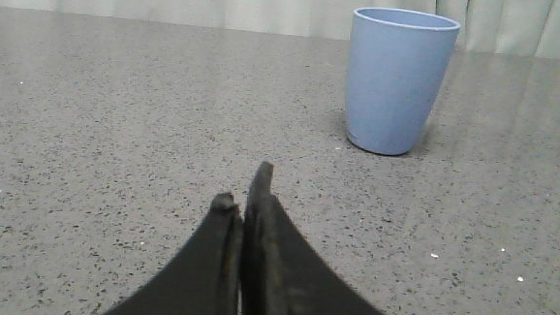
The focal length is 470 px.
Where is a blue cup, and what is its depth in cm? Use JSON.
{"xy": [401, 48], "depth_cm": 33.4}
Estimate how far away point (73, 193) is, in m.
0.290
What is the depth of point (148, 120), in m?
0.405
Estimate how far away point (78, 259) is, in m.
0.237
